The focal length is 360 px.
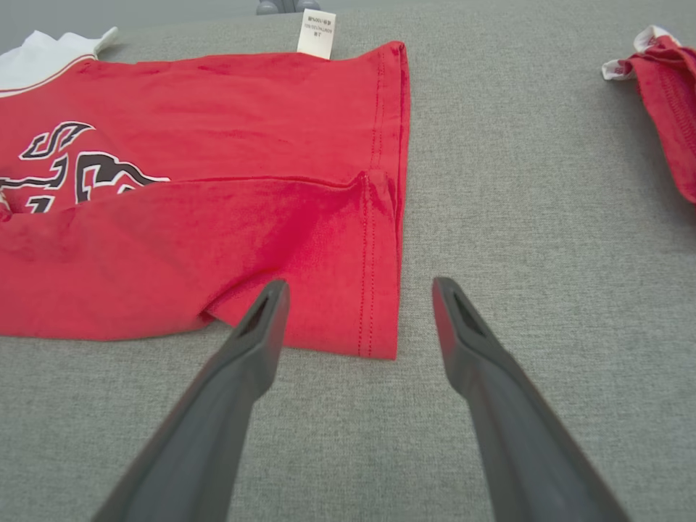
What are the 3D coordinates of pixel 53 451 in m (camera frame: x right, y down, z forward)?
(-0.151, 0.097, 0.176)

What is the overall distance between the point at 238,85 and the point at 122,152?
98mm

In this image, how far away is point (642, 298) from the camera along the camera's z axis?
18.4cm

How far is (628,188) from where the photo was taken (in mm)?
212

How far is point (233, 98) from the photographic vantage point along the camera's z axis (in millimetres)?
264

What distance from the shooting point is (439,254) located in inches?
7.87

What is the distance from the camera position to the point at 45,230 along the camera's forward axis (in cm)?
20.3

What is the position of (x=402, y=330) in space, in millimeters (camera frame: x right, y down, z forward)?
(28, 36, 185)

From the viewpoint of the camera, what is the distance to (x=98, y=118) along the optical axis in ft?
0.883

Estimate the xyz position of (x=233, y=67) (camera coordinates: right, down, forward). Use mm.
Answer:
(-91, -154, 281)

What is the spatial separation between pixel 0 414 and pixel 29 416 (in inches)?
0.74

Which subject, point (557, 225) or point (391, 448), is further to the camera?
point (557, 225)

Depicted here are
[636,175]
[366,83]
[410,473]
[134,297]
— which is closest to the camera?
[410,473]

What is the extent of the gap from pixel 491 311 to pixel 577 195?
0.307 ft

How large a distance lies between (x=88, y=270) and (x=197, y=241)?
0.072m

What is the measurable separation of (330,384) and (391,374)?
0.030m

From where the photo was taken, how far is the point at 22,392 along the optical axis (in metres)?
0.187

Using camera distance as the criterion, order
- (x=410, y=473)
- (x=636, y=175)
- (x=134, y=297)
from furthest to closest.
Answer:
(x=636, y=175)
(x=134, y=297)
(x=410, y=473)

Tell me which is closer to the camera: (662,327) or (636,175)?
(662,327)

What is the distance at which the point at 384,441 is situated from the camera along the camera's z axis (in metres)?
0.167

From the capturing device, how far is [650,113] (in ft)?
0.671

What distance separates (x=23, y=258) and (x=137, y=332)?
0.308ft

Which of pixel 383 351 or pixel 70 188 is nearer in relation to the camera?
pixel 383 351
